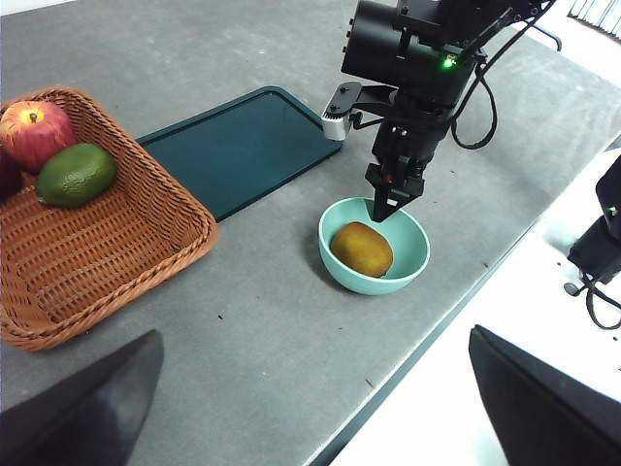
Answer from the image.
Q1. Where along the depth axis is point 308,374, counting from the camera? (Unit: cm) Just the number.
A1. 41.8

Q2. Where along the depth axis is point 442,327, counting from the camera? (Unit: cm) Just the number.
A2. 47.8

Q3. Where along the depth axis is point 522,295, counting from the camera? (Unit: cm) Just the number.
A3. 51.9

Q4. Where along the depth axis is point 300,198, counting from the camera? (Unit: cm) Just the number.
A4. 55.6

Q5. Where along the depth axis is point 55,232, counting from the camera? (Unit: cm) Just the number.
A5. 45.4

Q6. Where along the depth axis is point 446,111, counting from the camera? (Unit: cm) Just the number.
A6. 39.3

